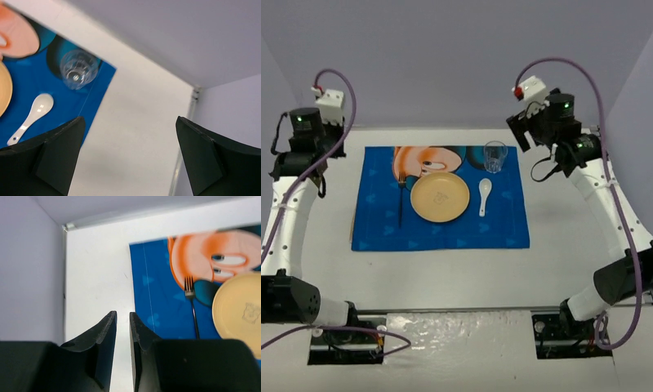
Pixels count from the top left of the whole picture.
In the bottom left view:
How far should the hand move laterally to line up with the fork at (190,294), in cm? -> 16.6cm right
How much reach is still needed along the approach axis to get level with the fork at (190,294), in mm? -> 189mm
